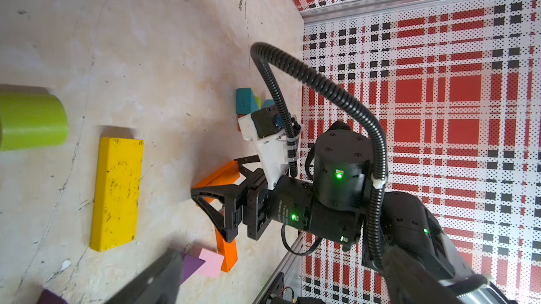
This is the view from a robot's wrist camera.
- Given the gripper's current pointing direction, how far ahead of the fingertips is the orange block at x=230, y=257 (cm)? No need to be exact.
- 16 cm
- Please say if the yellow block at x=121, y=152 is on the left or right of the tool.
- left
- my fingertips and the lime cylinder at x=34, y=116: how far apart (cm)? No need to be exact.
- 17 cm
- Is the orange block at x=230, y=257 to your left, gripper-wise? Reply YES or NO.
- YES
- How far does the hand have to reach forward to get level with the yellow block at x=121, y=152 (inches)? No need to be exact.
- 4 in
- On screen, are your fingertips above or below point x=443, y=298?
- above
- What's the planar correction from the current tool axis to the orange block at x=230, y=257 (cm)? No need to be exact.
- 8 cm left; 22 cm down
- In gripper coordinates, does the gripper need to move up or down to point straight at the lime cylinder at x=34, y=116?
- up
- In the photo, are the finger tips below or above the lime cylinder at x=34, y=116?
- below
